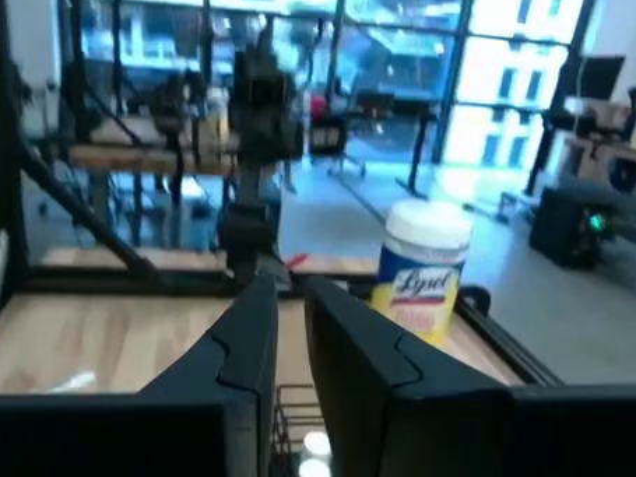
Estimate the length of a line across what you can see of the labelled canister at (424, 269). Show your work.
Real size ≈ 9.4 cm
Opposite edges: (381, 259), (457, 278)
Size in the image = √((457 - 381)² + (278 - 259)²) = 78 px
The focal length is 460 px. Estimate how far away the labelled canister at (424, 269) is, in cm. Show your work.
Distance = focal length · real size / size in the image = 460 · 9.4 / 78 = 55.4 cm
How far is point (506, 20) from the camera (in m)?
4.466
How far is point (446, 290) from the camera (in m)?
0.567
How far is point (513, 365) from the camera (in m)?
0.625
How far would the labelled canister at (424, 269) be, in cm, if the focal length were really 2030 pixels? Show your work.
Distance = focal length · real size / size in the image = 2030 · 9.4 / 78 = 244.6 cm
